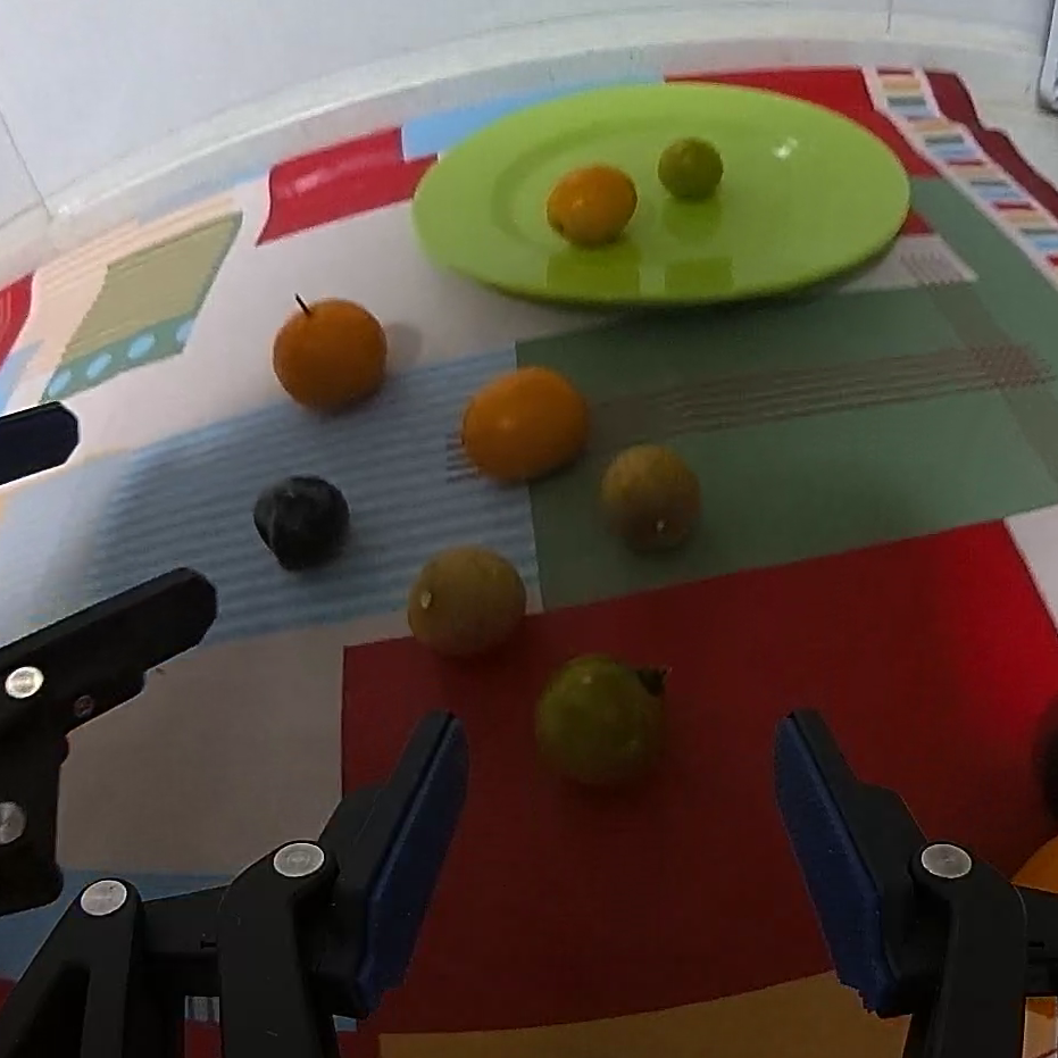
A cursor meant for the dark round fruit located at 303,516 was placed on the larger orange located at 525,424 by mistake. Which direction, as seen in this photo, corrects it: left or right?
(a) right
(b) left
(b) left
From which side should air be blown at the dark round fruit located at 303,516 to move it toward the photo's middle, left or right?
(a) left
(b) right
(a) left
In OpenGL-style texture coordinates with v = 0 at the bottom of the image, which has the smaller v, the green fruit located at 600,721 or the larger orange located at 525,424?
(a) the green fruit
(b) the larger orange
(a) the green fruit
